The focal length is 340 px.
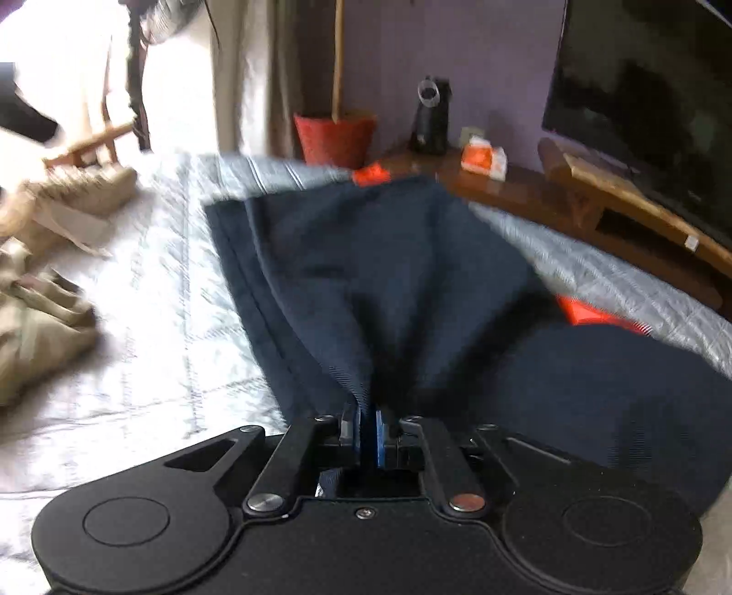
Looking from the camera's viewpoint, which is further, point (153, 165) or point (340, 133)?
point (340, 133)

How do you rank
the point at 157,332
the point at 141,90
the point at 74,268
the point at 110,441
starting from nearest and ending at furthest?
1. the point at 110,441
2. the point at 157,332
3. the point at 74,268
4. the point at 141,90

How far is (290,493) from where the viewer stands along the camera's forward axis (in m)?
0.059

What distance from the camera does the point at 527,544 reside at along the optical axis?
4.2 cm

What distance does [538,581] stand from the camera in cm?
3.5

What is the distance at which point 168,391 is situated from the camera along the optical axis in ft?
0.653

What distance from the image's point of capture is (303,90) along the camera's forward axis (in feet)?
3.569

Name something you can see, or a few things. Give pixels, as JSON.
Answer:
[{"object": "navy garment", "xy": [389, 274]}]

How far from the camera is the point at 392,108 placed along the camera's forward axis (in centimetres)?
111.5

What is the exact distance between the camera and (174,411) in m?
0.190

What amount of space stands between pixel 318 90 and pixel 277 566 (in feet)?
4.659

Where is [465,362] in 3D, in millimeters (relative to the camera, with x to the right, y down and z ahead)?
(58, 25, 198)

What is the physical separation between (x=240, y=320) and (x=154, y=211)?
26.3 centimetres

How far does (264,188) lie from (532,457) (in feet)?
1.426

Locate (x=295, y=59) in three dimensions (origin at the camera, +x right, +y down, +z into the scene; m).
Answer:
(-0.240, -0.863, 0.873)

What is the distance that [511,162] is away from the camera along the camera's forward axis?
1.084 m

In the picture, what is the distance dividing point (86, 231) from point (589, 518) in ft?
1.631

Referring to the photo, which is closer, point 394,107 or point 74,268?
point 74,268
